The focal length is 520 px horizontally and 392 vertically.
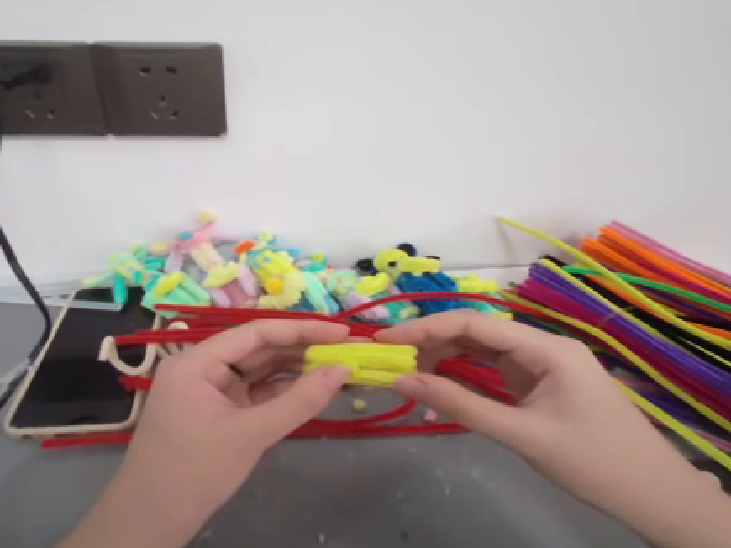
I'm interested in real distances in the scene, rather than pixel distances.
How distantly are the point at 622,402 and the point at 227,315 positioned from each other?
26.2cm

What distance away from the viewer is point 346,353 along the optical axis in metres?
0.252

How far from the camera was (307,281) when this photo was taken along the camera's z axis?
0.401 metres

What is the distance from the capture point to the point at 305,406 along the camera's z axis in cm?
22.9

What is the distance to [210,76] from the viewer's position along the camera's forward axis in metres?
0.319

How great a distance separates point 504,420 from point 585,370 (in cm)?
4.4

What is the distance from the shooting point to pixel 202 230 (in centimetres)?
41.5

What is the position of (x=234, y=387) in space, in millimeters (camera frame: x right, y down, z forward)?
(-65, 72, 259)

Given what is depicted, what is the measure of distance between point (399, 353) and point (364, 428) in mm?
114

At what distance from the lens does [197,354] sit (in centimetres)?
23.5

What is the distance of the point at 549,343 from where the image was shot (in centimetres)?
25.0

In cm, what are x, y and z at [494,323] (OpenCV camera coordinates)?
(5.5, 2.7, 25.5)

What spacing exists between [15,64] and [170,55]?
9.9 cm

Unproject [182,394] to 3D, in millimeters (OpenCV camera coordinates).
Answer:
(-78, 66, 224)

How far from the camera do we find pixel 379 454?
336 millimetres

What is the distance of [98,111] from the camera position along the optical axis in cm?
32.3
